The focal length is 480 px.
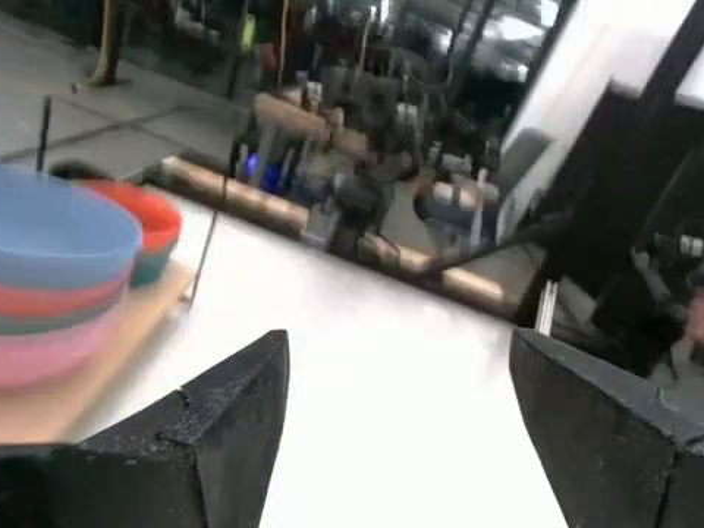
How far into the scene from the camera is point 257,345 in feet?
0.31

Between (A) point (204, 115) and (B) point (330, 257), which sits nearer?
(B) point (330, 257)

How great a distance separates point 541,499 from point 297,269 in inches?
19.47

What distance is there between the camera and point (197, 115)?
368.6 centimetres

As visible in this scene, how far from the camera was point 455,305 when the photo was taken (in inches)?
37.44

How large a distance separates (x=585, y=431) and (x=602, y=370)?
0.037 ft

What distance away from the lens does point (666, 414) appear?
6.4cm

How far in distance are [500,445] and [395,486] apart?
193mm

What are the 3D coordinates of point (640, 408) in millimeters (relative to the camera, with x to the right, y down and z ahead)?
(41, 21, 66)

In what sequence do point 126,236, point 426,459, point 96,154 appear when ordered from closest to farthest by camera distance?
point 126,236 < point 426,459 < point 96,154

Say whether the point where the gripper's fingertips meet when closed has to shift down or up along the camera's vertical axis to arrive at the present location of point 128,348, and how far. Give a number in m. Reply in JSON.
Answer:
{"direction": "down", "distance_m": 0.055}

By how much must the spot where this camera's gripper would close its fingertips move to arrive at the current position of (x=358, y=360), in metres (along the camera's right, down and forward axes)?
(-0.003, 0.110, 0.535)

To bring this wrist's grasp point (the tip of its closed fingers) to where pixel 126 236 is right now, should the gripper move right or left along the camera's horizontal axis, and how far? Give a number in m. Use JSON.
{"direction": "left", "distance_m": 0.188}

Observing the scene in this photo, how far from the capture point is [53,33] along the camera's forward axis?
371.5 cm

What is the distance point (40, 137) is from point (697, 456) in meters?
3.19

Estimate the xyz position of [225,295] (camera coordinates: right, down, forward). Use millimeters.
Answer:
(-173, 43, 651)

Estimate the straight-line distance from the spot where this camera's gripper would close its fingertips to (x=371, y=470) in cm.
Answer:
41.1

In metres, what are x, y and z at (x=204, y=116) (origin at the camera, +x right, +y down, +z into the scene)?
(-1.140, -1.140, 3.690)

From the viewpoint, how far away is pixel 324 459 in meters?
0.46

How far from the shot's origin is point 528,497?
1.729 feet

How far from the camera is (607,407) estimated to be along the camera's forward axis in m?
0.07

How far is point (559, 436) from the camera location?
0.08 metres

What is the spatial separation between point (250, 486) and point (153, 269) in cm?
46.9

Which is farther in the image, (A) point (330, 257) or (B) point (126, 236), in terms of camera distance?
(A) point (330, 257)

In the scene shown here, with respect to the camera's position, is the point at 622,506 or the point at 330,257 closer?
the point at 622,506

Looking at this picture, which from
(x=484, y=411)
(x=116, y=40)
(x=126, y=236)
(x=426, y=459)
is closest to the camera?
(x=126, y=236)

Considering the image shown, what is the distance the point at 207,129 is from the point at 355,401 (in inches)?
133.31
